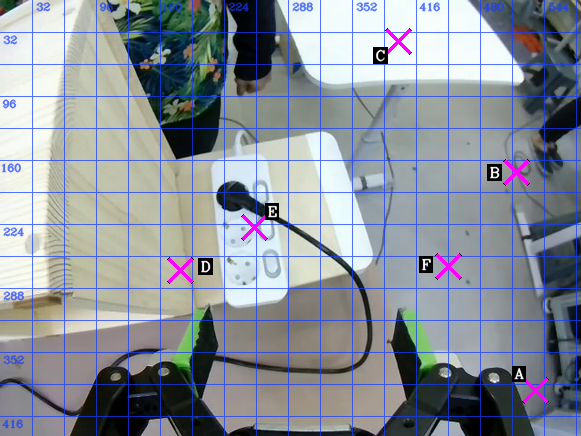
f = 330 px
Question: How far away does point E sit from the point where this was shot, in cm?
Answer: approximately 36 cm

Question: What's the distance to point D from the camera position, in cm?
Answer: approximately 33 cm

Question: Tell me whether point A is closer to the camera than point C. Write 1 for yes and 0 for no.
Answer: 0

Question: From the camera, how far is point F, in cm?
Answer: approximately 140 cm

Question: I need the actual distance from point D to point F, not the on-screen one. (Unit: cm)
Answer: approximately 137 cm

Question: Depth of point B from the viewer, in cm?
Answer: approximately 163 cm

